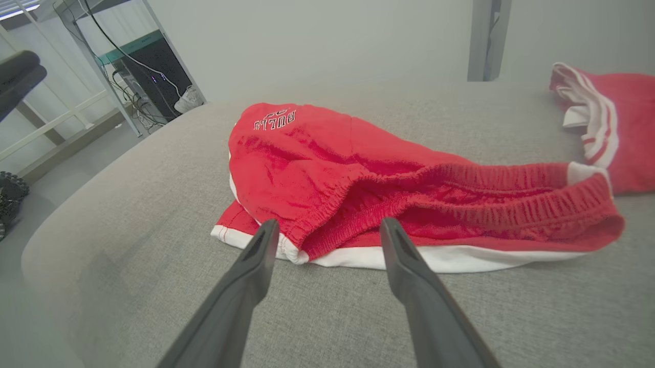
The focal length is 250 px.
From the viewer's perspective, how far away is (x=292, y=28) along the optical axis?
0.65 meters

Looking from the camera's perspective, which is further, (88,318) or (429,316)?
(88,318)

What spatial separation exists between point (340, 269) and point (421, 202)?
0.07 m

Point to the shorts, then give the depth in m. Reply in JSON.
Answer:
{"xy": [317, 163], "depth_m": 0.209}

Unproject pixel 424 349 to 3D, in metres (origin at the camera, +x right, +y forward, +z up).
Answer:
(0.025, 0.065, -0.038)

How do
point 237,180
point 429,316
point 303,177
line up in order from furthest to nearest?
point 237,180 → point 303,177 → point 429,316

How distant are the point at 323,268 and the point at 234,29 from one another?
0.83 meters

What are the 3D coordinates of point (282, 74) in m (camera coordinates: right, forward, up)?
(-0.143, 0.768, 0.398)

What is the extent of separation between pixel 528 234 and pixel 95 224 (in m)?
0.46

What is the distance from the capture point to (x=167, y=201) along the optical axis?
297mm

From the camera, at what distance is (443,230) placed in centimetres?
15.4

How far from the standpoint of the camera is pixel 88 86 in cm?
174.8

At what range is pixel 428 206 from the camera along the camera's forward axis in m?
0.15

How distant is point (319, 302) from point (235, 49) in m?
0.87

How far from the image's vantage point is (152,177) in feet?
1.16

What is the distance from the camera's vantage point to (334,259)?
174 millimetres

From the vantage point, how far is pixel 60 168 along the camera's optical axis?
1584mm

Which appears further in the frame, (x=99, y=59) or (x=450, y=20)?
(x=99, y=59)
